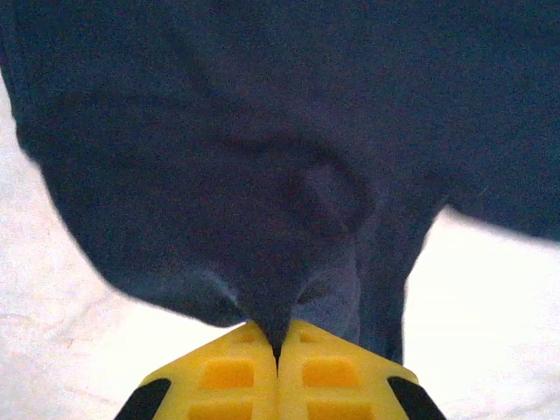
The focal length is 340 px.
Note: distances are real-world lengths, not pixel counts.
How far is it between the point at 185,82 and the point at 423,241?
15.9cm

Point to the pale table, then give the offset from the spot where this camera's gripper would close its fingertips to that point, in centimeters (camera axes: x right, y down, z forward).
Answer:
(491, 306), offset (13.6, 2.5, 12.3)

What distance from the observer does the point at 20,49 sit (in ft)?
0.524

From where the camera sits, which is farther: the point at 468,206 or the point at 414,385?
the point at 468,206

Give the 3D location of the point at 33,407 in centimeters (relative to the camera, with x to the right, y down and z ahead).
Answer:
(-13.6, 11.1, 19.2)

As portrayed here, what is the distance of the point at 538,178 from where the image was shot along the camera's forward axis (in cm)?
20.0

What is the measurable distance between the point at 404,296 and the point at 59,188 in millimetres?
200

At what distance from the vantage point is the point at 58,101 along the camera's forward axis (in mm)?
166

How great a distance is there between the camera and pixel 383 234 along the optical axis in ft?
0.643

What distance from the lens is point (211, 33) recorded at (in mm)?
168

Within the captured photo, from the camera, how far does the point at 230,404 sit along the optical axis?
5.8 cm

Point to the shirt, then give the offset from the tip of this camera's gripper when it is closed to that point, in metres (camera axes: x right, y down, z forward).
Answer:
(263, 131), offset (-0.007, -0.076, 0.086)

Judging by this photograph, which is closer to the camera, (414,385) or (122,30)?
(414,385)

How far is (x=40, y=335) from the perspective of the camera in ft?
0.608

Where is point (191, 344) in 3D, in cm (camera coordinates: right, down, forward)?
(-4.8, 7.6, 19.6)

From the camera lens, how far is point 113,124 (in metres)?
0.170

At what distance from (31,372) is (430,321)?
0.234 meters

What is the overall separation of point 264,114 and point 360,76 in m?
0.056
